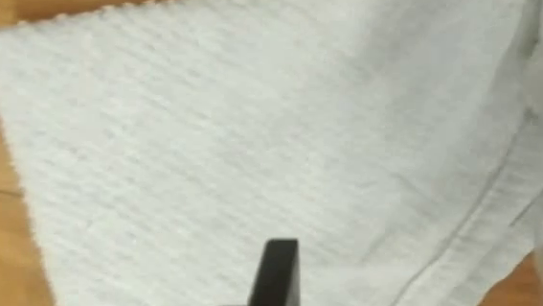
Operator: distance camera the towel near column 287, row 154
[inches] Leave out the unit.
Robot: 9.8
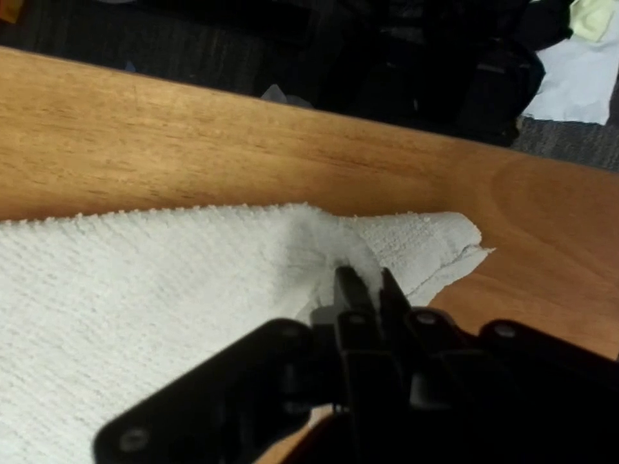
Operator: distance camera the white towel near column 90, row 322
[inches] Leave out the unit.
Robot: 8.5
